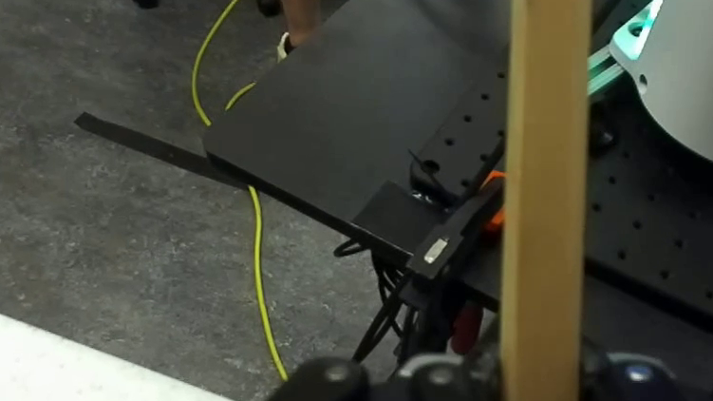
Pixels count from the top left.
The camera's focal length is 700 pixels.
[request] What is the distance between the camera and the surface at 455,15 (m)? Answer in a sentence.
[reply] I'd say 0.55m.
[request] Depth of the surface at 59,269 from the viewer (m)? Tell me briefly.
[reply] Estimated at 1.34m.
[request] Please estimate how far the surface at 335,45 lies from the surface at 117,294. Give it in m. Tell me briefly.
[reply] Around 0.94m, point to point.
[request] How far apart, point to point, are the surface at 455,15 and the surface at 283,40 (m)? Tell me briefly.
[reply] 1.19m
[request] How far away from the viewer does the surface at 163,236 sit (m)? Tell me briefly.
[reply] Maybe 1.39m.
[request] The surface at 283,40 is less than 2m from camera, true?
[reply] yes
